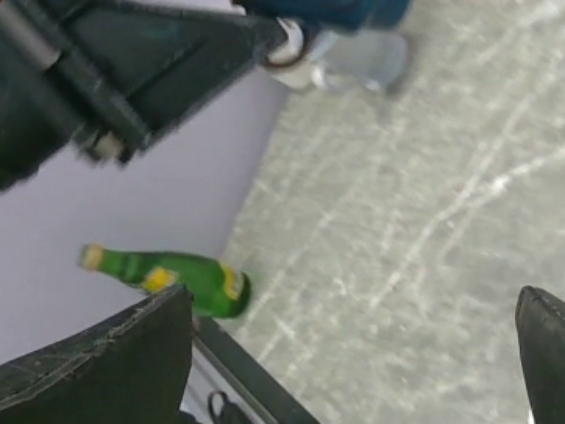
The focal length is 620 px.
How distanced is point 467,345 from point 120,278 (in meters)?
0.386

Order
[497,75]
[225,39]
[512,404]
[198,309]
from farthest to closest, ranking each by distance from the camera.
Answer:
[198,309] → [497,75] → [512,404] → [225,39]

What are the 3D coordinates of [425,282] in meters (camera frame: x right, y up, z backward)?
(0.123, -0.061, -0.515)

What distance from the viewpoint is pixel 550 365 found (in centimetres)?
11.2

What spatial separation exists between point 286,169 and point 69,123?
1.638ft

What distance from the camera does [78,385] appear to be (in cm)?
9.7

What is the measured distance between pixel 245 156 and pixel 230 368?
0.282m

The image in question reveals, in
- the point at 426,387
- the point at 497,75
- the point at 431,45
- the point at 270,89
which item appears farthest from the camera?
the point at 270,89

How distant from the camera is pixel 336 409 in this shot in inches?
21.91

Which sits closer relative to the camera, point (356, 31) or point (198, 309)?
point (356, 31)

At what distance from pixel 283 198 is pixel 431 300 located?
11.23 inches

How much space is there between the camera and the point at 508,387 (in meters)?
0.418

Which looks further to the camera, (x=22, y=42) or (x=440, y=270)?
(x=440, y=270)

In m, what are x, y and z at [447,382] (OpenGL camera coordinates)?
(0.128, -0.134, -0.463)

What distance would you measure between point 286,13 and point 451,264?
28.3cm

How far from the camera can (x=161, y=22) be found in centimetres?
28.2

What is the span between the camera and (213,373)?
0.750 meters

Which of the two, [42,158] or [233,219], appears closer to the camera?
[42,158]

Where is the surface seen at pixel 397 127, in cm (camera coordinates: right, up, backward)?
(11.6, 8.6, -61.3)

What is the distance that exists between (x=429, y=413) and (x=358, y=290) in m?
0.149

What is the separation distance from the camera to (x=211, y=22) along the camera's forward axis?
288 millimetres

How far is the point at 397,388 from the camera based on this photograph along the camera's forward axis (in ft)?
1.652

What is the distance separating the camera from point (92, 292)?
31.19 inches
